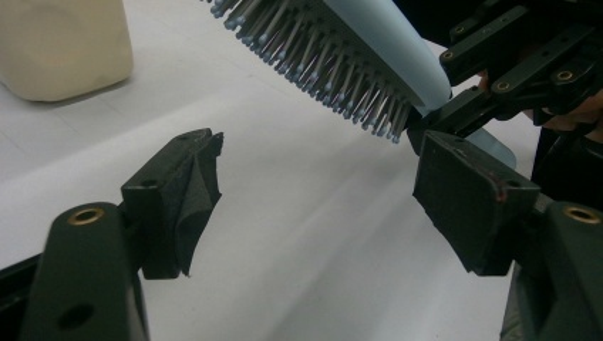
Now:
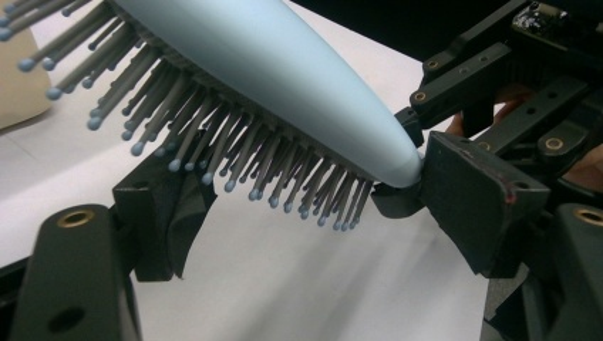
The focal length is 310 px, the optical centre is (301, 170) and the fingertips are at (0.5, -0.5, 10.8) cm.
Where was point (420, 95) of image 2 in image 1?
[448, 54]
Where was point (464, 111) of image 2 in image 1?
[488, 69]
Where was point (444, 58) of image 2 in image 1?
[469, 24]
